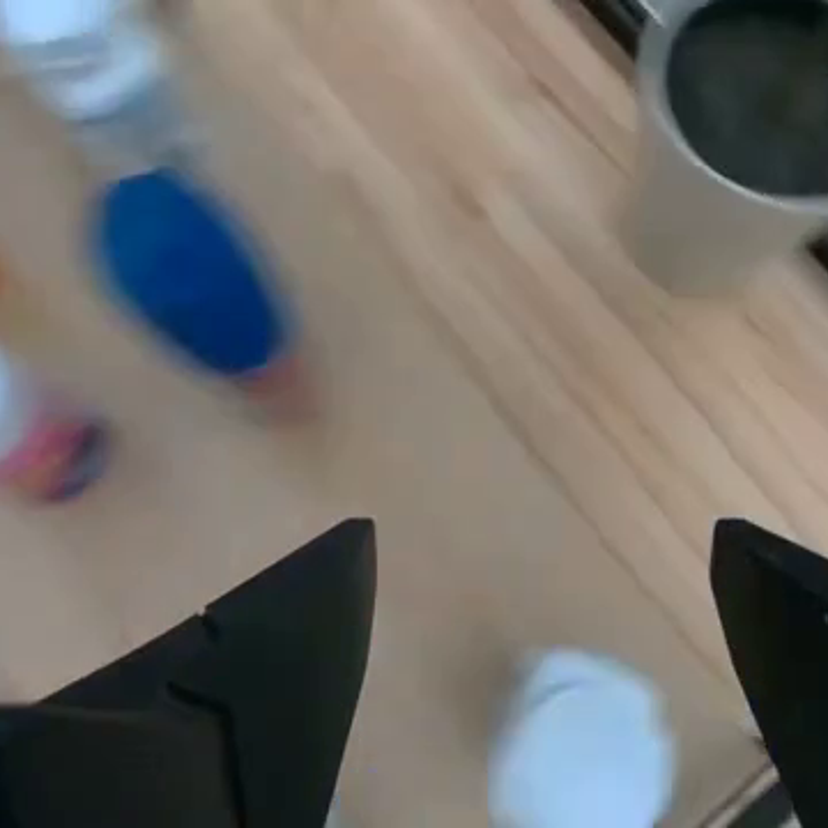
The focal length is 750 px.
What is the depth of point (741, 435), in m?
0.450
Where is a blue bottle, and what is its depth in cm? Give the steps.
Position in the image: (192, 272)
Edges: (109, 184), (269, 362)
Span in the image = sqrt((269 - 109)^2 + (362 - 184)^2) = 239 px
Real span ≈ 6.5 cm
Distance = focal length * real span / span in the image = 750 * 6.5 / 239 = 20.4 cm
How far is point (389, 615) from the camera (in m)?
0.268
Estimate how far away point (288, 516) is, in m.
0.275
